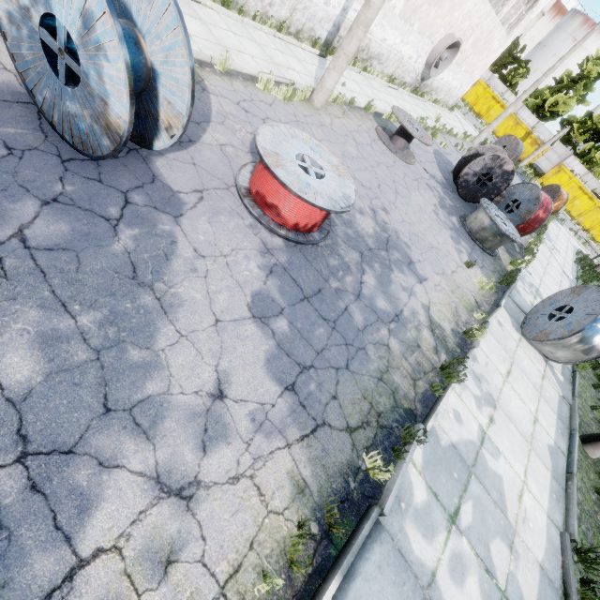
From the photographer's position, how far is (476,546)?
4047mm

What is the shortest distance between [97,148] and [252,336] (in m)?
2.97

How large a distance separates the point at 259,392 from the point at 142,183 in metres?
3.32

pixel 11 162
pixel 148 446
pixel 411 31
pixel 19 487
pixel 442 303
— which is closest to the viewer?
pixel 19 487

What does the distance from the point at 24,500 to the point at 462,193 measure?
15.2 metres

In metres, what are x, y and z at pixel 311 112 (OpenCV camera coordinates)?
(0.35, -5.64, 9.00)

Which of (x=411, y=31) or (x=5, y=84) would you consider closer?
(x=5, y=84)

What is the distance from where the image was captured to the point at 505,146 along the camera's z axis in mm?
23250

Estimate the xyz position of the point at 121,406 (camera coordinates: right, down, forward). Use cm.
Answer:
(-165, 98, 277)

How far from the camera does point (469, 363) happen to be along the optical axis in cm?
639

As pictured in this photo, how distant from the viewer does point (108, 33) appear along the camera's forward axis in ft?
9.06

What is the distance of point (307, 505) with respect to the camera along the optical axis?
3.19 metres

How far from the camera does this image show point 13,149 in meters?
3.49

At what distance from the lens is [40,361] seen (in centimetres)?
263

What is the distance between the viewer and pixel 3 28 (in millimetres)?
3410

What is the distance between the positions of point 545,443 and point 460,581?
4187 mm

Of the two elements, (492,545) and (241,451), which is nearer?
(241,451)

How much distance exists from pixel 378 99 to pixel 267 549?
17001mm

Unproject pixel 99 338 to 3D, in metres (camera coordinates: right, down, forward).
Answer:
(-1.98, 0.38, 2.96)

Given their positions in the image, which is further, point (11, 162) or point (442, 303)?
point (442, 303)

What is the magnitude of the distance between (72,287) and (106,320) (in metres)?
0.48

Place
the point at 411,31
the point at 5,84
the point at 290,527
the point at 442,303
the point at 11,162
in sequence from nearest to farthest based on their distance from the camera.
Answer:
the point at 290,527 → the point at 11,162 → the point at 5,84 → the point at 442,303 → the point at 411,31

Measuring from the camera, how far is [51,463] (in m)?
2.34
